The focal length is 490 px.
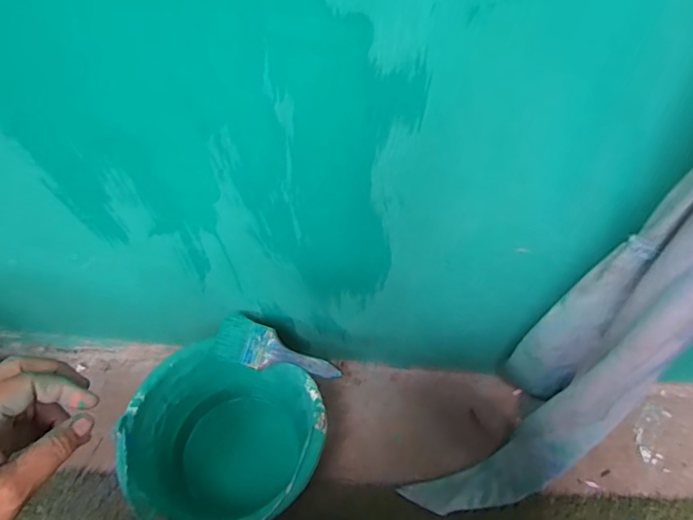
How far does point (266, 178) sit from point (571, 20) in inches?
10.97

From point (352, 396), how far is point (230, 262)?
322 mm

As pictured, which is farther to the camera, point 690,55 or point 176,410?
point 176,410

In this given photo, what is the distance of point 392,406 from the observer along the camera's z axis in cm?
76.9

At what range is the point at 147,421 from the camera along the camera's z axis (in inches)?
25.42

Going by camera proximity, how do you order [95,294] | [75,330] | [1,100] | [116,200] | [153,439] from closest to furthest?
[1,100]
[116,200]
[153,439]
[95,294]
[75,330]

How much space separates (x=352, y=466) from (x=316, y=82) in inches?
21.99

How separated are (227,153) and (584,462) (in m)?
0.664

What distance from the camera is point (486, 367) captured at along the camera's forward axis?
78.5 cm

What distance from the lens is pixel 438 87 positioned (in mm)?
371

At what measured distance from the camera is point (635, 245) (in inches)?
15.67

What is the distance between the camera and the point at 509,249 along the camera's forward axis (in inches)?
20.77

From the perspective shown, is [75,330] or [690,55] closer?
[690,55]

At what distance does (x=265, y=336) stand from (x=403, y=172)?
12.61 inches

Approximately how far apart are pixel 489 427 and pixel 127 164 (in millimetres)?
642

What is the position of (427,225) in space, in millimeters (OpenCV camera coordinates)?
(85, -36, 510)

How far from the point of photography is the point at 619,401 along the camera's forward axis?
19.13 inches

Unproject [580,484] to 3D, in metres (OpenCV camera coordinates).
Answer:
(0.335, 0.322, 0.702)

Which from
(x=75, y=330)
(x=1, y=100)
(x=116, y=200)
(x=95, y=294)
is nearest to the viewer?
(x=1, y=100)

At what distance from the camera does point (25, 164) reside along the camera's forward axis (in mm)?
471

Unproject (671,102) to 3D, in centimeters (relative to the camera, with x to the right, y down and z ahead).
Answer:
(23.8, -11.6, 35.9)

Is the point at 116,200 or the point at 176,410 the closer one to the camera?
the point at 116,200

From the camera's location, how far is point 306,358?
0.640 metres
